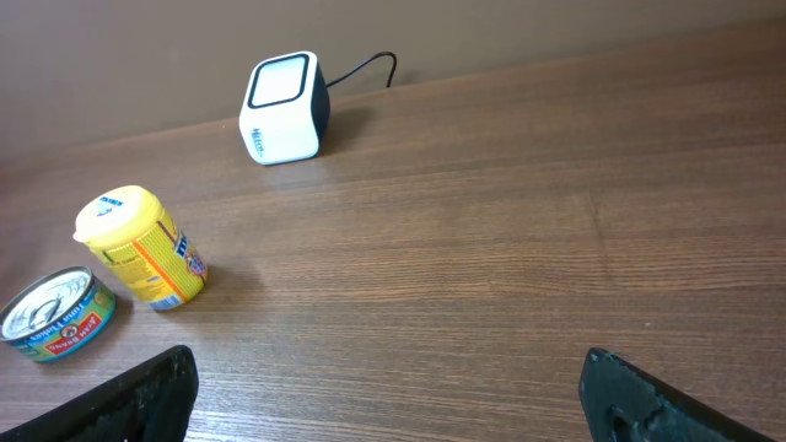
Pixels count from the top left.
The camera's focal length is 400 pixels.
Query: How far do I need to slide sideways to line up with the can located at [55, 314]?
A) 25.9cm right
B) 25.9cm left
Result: B) 25.9cm left
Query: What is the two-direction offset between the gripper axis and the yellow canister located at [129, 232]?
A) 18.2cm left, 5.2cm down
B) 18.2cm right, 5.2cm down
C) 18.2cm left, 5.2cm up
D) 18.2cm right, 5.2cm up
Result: A) 18.2cm left, 5.2cm down
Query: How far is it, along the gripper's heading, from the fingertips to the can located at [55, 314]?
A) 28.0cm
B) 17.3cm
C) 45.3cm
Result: B) 17.3cm
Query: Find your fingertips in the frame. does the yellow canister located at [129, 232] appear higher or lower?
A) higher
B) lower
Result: A) higher
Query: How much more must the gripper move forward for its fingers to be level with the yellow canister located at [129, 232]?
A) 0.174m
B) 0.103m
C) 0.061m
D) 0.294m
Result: A) 0.174m
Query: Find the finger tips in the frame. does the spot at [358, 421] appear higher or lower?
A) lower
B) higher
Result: A) lower
